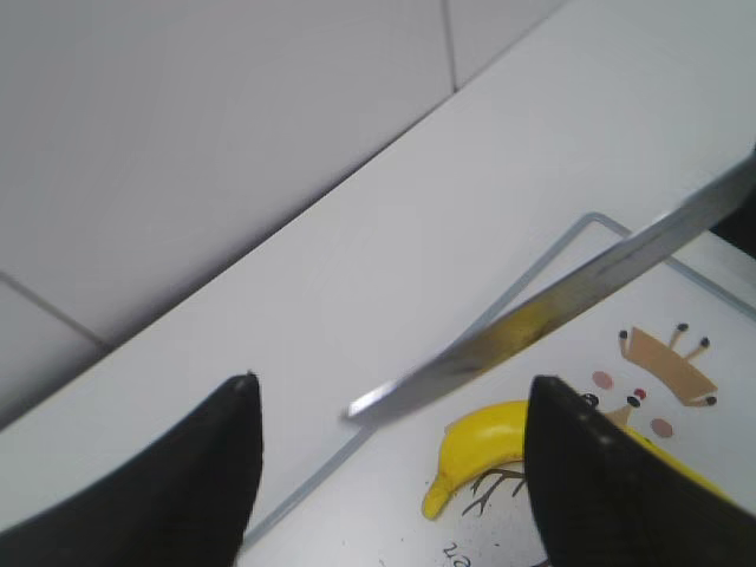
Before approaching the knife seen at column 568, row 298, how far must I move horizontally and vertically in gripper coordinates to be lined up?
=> 13.2 centimetres right / 9.7 centimetres down
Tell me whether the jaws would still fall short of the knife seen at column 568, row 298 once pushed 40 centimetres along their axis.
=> No
